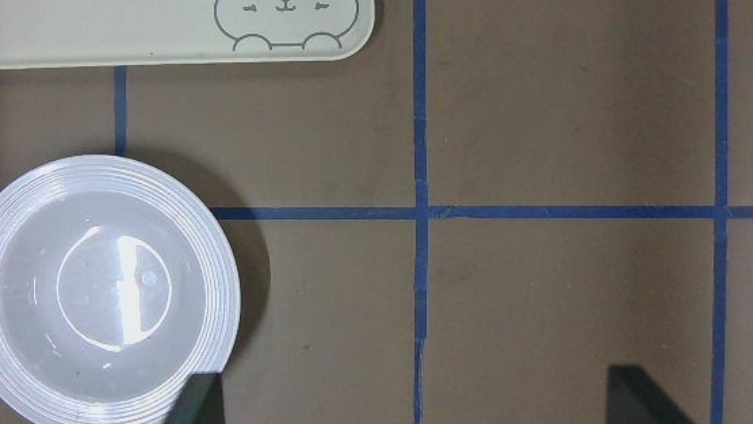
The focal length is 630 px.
Is the white round plate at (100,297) inside 30 cm of the manipulator's finger tips? No.
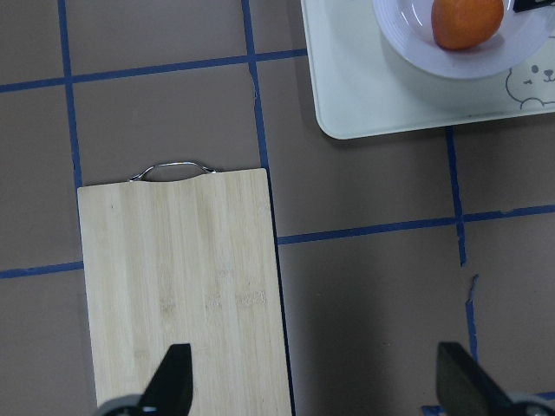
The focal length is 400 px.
Is the orange inside 20 cm of the manipulator's finger tips? No.
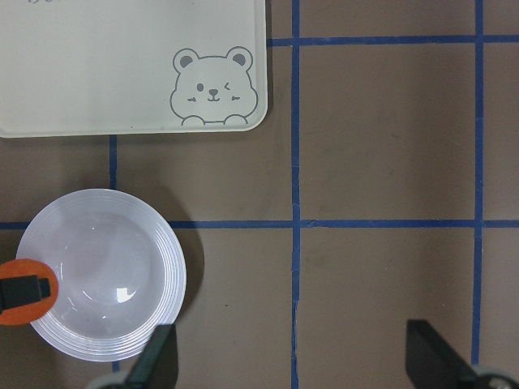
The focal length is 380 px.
Is the white round plate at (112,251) inside 23 cm of the manipulator's finger tips? No.
